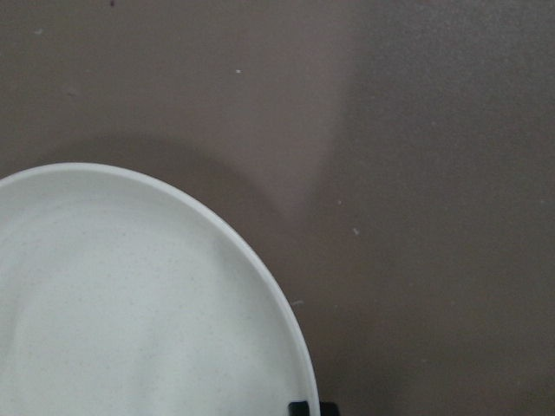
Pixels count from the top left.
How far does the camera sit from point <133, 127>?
approx. 7.0 inches

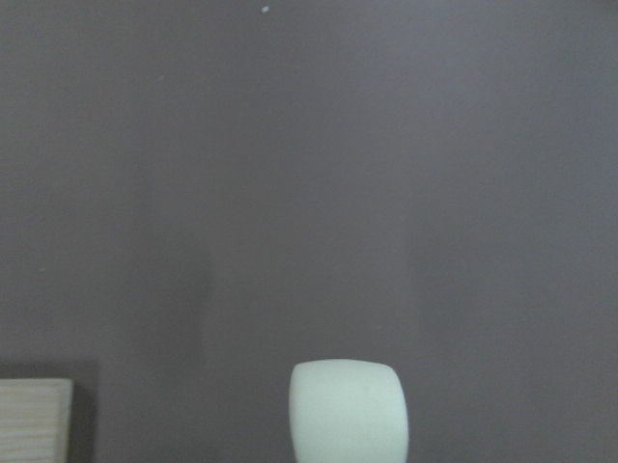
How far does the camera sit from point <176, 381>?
approx. 9.3 inches

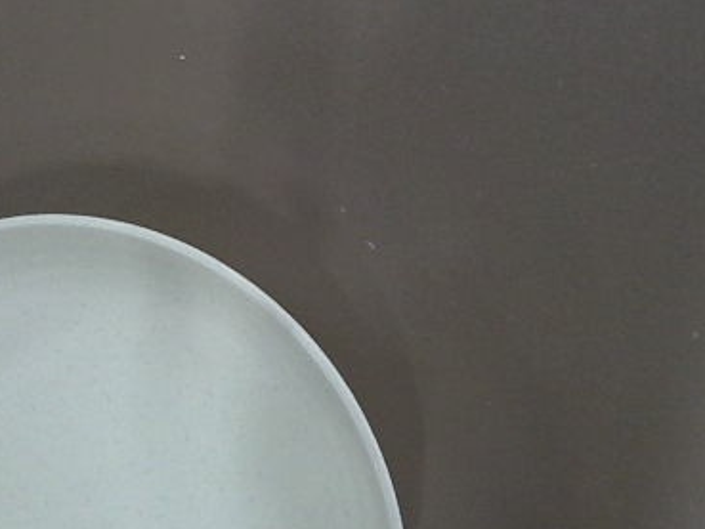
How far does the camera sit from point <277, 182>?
approx. 9.2 inches

